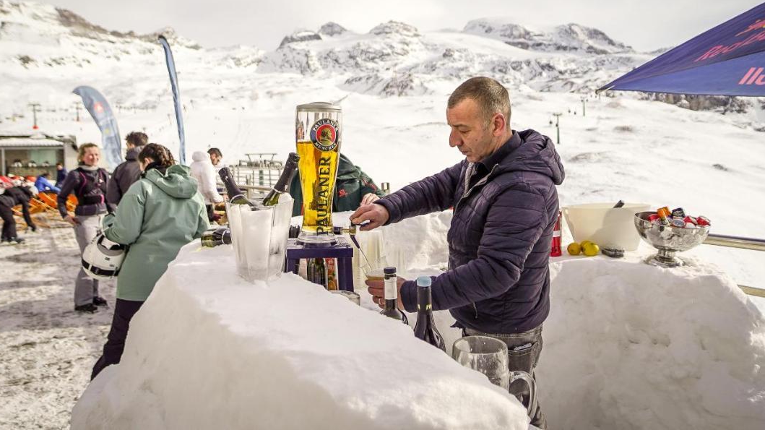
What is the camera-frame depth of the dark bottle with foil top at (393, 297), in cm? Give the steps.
Edge pixels: (389, 266), (402, 323)
Physical span across the view ≈ 15.7 cm
Span in the image = √((402 - 389)² + (323 - 266)²) = 58 px
Focal length ≈ 450 px
Distance from the camera = focal length · physical span / span in the image = 450 · 15.7 / 58 = 121.8 cm
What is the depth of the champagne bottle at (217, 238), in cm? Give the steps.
Edge pixels: (200, 239), (230, 234)
Physical span across the view ≈ 11.4 cm
Span in the image = √((230 - 200)² + (239 - 234)²) = 30 px
Distance from the camera = focal length · physical span / span in the image = 450 · 11.4 / 30 = 171.0 cm
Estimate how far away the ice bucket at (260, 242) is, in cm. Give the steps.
Edge pixels: (260, 202), (259, 280)
Physical span across the view ≈ 21.6 cm
Span in the image = √((260 - 259)² + (280 - 202)²) = 78 px
Distance from the camera = focal length · physical span / span in the image = 450 · 21.6 / 78 = 124.6 cm
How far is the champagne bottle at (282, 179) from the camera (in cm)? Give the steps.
Edge pixels: (296, 153), (266, 206)
Physical span across the view ≈ 25.4 cm
Span in the image = √((296 - 266)² + (206 - 153)²) = 61 px
Distance from the camera = focal length · physical span / span in the image = 450 · 25.4 / 61 = 187.4 cm
